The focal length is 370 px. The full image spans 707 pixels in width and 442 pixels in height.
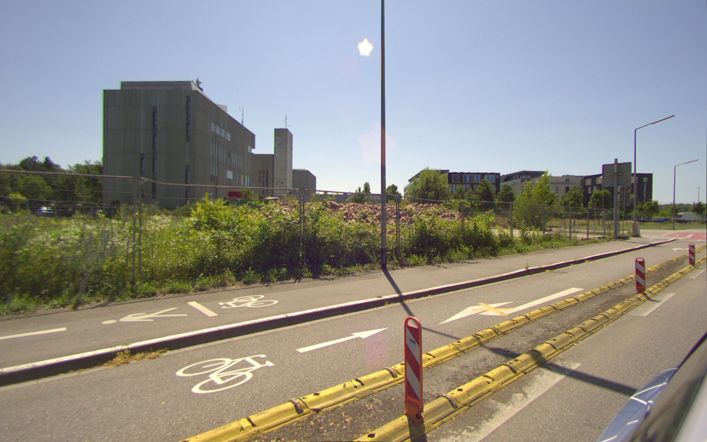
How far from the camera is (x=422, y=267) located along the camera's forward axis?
10203mm

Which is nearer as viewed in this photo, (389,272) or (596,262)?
(389,272)

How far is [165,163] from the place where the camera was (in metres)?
68.6

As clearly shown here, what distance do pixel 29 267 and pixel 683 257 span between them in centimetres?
1997

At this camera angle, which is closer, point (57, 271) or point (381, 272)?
point (57, 271)

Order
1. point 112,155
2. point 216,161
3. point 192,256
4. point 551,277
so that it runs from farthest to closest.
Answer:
point 216,161
point 112,155
point 551,277
point 192,256

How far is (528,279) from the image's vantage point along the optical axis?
9.41 m

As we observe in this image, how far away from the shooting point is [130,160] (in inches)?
2709

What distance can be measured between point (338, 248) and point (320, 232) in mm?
676

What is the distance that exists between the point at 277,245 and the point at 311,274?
3.33 feet

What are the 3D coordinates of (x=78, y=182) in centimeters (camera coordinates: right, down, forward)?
(-5253, -638, 7097)

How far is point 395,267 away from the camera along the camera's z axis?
9934mm

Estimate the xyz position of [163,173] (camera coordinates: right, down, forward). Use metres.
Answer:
(-34.83, -7.79, 68.59)

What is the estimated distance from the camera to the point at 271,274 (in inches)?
309

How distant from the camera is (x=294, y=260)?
8.76m

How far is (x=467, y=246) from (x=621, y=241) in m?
15.4

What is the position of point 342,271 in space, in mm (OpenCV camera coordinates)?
(-161, 1261, 8796)

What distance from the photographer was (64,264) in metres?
6.02

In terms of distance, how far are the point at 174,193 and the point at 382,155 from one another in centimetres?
6778

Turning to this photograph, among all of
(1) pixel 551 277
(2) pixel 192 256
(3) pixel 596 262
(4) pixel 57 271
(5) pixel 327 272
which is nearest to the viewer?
(4) pixel 57 271

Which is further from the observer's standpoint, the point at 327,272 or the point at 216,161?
the point at 216,161

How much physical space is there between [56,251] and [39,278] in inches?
30.4

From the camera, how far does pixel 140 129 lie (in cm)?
6883
